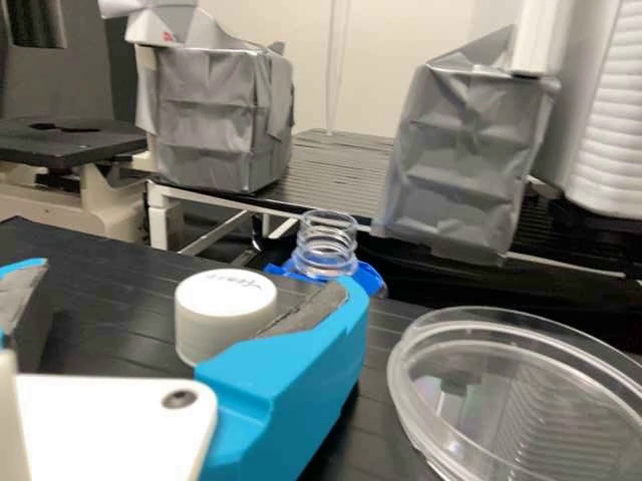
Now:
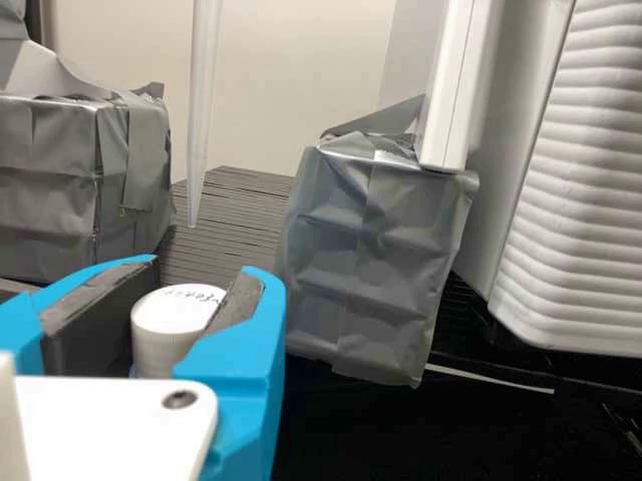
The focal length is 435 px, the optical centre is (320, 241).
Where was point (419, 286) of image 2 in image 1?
[507, 175]
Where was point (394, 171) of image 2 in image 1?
[489, 80]
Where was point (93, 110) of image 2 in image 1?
[253, 54]
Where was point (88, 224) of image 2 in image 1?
[247, 144]
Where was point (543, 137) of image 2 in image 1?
[614, 46]
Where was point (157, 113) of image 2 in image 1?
[288, 64]
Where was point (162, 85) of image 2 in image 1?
[282, 45]
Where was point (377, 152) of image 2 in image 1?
[475, 66]
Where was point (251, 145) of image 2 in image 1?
[340, 109]
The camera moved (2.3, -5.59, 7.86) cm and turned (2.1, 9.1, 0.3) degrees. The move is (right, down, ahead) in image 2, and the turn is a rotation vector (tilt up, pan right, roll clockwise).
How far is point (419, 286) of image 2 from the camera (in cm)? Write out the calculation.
Same point in image 1: (507, 175)
Lens distortion: small
Without the rotation = (507, 175) rotated by (-2.1, -9.1, -0.3) degrees = (429, 194)
Parallax in y = 194 - 286 = -92 px
Pixels from centre = 194 - 241 = -47 px
Depth = (focal length * move down - pixels from centre * move ahead) / parallax = (435 * (-5.59) - (-47) * 7.86) / (-92) = (-2431.65 - (-369.42)) / (-92) = -2062.23 / (-92) = 22.4 cm
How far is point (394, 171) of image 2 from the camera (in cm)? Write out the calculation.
Same point in image 1: (489, 80)
Lens distortion: small
Without the rotation = (489, 80) rotated by (-2.1, -9.1, -0.3) degrees = (411, 104)
Parallax in y = 104 - 171 = -67 px
Pixels from centre = 104 - 241 = -137 px
Depth = (focal length * move down - pixels from centre * move ahead) / parallax = (435 * (-5.59) - (-137) * 7.86) / (-67) = (-2431.65 - (-1076.82)) / (-67) = -1354.83 / (-67) = 20.2 cm
